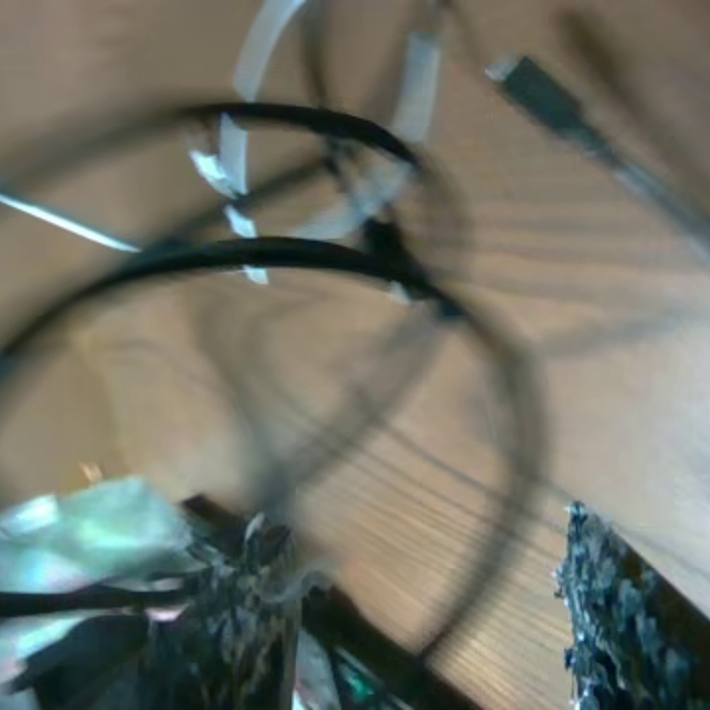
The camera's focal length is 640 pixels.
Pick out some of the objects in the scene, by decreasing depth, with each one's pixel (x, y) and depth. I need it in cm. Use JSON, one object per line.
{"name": "white cable", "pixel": [225, 170], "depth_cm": 35.5}
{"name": "black cable", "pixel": [334, 164], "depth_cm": 26.8}

